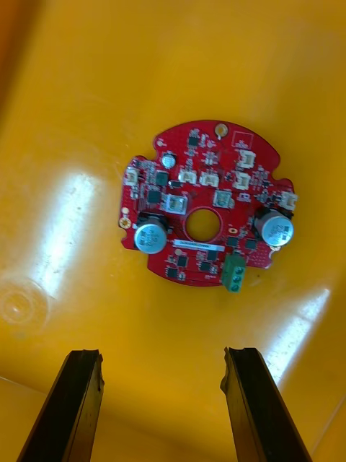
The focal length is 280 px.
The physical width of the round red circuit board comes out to eighty-nine millimetres.
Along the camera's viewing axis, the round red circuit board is one hundred fifty millimetres out.
